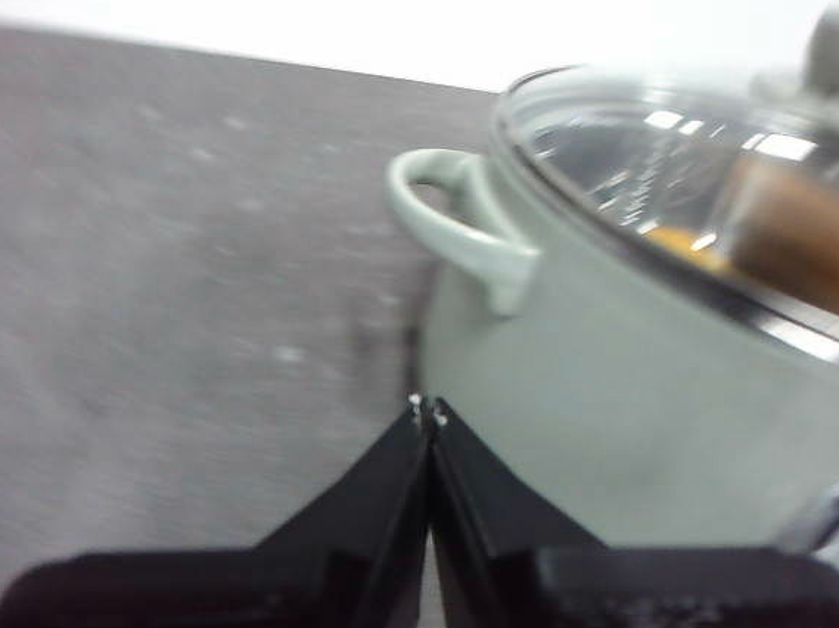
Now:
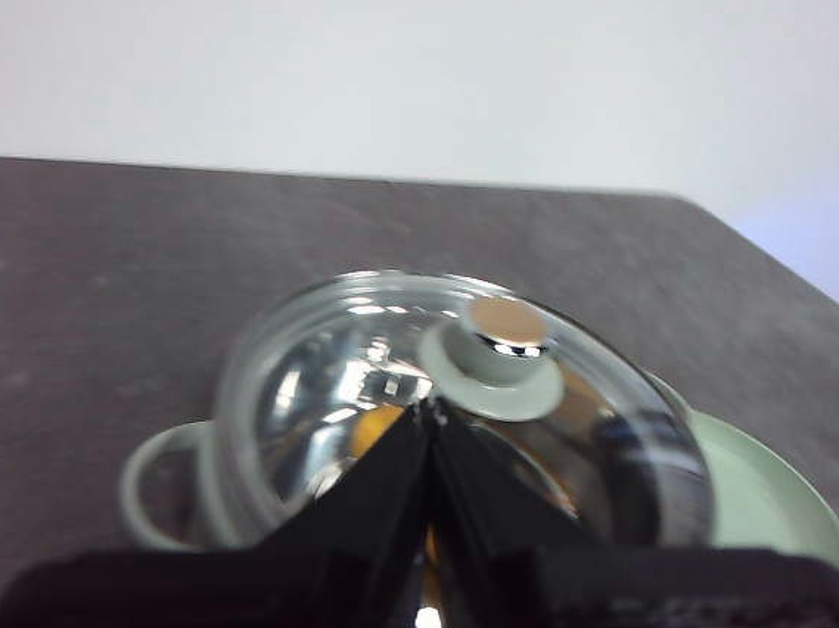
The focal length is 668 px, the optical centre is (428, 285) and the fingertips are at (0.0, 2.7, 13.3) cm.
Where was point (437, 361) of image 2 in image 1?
[783, 89]
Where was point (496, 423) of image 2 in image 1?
out of view
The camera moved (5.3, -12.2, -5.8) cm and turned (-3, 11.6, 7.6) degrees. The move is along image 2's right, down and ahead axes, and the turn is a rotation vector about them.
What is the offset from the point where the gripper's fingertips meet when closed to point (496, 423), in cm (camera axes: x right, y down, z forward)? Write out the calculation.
Match in image 1: out of view, so can't triangulate
Estimated depth ≈ 28.8 cm
Right of the camera = (x - centre x) × depth / focal length = (496 - 428) × 28.8 / 668 = 2.9 cm
Down from the camera = (y - centre y) × depth / focal length = (423 - 285) × 28.8 / 668 = 5.9 cm
From the fingertips = (right, down, depth) - fingertips = (2.9, 5.9, 28.8) - (0.0, 2.7, 13.3) = (2.9, 3.2, 15.5) cm
Between the fingers? no
